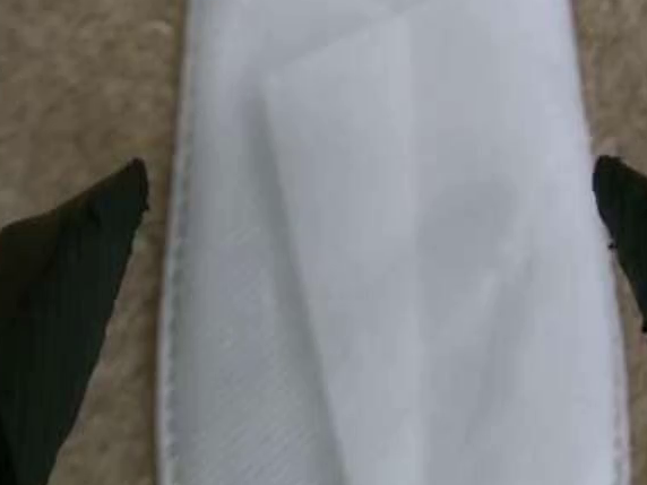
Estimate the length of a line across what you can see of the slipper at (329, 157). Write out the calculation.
Real span ≈ 10.7 cm
Edge pixels: (175, 157), (592, 157)
Apparent span = 592 − 175 = 417 px
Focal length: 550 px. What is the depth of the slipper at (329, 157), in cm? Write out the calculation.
Distance from the camera = focal length × real span ÷ apparent span = 550 × 10.7 ÷ 417 = 14.1 cm
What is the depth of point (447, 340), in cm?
13.1
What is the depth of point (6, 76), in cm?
12.5
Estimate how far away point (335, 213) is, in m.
0.129
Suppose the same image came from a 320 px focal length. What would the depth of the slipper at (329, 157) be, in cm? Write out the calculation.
Distance from the camera = focal length × real span ÷ apparent span = 320 × 10.7 ÷ 417 = 8.2 cm
